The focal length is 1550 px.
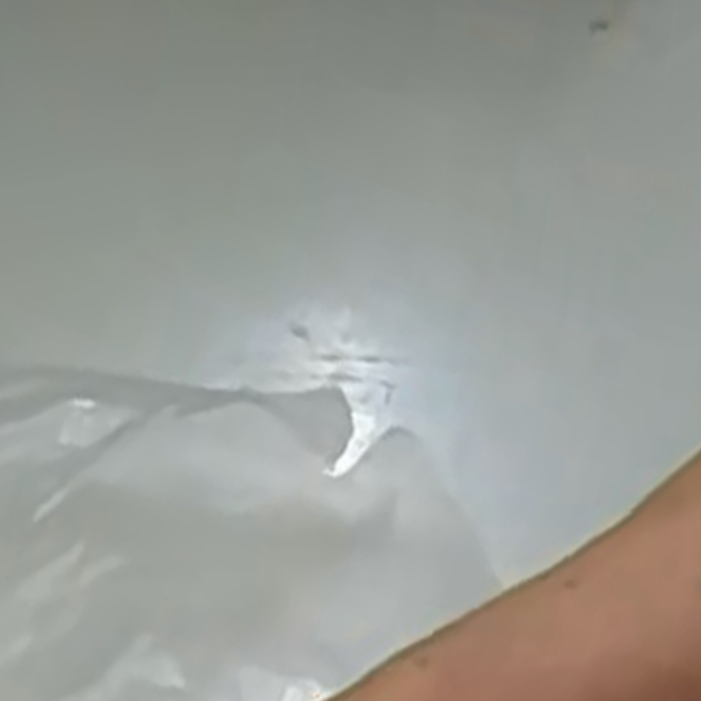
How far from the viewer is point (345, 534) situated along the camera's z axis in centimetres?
40.7

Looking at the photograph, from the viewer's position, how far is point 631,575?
0.31 metres

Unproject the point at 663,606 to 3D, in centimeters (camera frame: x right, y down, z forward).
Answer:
(6.3, 5.2, 31.1)

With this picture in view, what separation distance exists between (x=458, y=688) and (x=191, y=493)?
0.12 m

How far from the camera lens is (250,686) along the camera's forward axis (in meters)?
0.40

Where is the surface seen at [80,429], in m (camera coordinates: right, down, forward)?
(-0.060, 0.017, 0.353)

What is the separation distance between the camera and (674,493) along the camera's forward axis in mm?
324

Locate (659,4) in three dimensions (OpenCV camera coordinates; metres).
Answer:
(0.095, -0.107, 0.471)

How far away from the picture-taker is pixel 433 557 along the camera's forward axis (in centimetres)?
40.7

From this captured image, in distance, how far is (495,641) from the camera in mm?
306

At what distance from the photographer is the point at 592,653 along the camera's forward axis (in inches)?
12.03

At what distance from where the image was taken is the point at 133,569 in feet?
1.35

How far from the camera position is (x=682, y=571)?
1.029 feet
